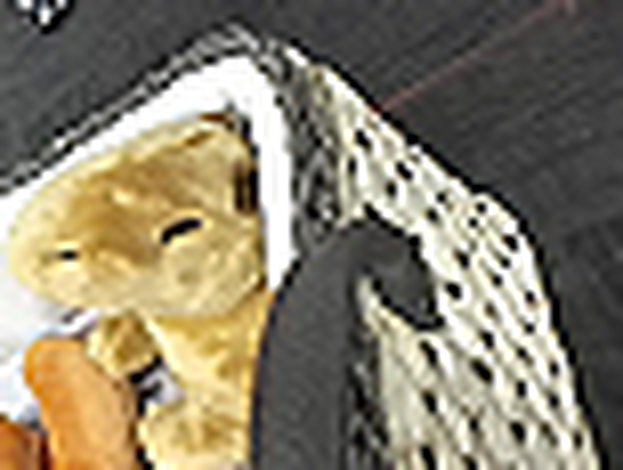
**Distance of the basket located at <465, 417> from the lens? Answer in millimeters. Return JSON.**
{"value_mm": 164}

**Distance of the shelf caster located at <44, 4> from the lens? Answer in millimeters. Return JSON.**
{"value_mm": 1298}

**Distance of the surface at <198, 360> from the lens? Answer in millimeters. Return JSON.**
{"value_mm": 187}

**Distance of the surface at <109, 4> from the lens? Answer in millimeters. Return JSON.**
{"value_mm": 1286}

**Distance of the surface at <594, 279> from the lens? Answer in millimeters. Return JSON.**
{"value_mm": 813}

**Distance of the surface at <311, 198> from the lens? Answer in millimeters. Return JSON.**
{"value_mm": 162}

